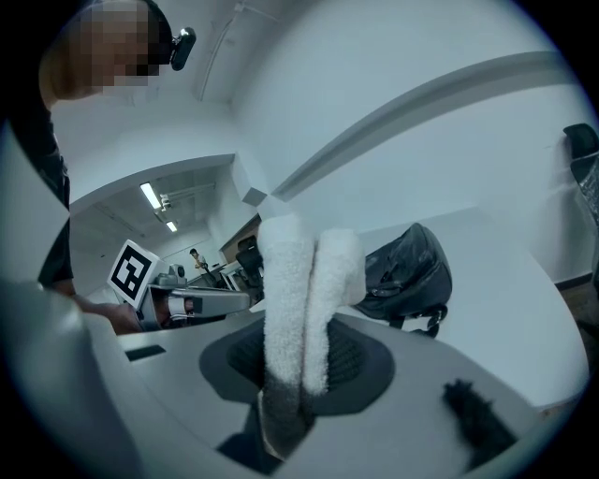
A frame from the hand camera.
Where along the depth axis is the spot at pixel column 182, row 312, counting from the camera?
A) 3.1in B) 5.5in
B) 5.5in

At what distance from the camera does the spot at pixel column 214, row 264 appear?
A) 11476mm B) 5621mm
B) 5621mm

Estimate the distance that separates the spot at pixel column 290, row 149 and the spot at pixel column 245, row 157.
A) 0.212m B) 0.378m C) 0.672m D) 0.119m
C) 0.672m

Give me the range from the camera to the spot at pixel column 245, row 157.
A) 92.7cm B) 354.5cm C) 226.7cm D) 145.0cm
D) 145.0cm

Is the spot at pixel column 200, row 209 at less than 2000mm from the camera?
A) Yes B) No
B) No

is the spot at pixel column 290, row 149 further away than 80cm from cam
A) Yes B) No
A) Yes

